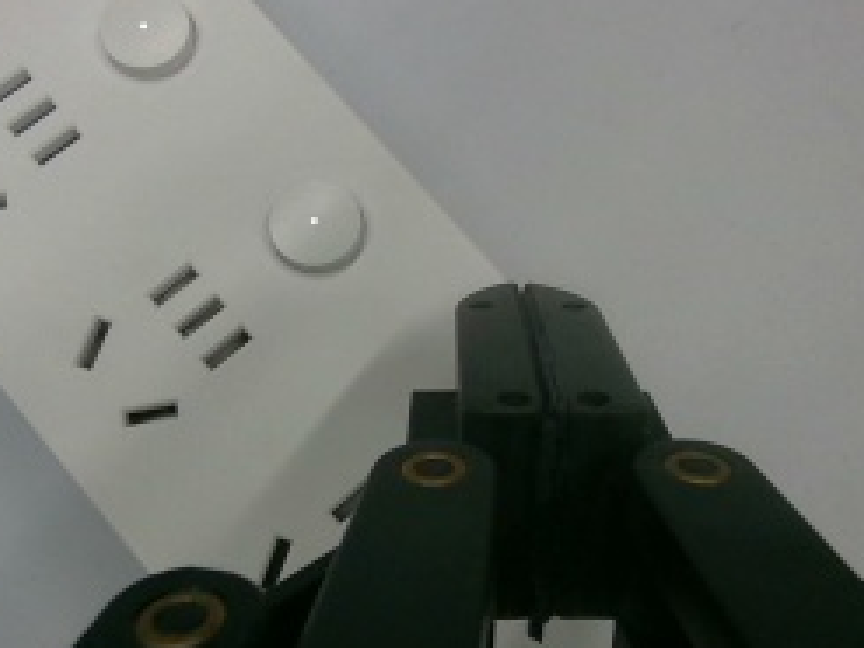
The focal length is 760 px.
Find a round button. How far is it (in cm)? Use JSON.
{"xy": [148, 33], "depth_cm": 11.7}
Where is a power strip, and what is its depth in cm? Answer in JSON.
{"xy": [183, 253], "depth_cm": 11.3}
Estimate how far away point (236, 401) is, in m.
0.109
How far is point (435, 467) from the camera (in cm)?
7.7
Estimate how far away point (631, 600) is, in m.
0.078
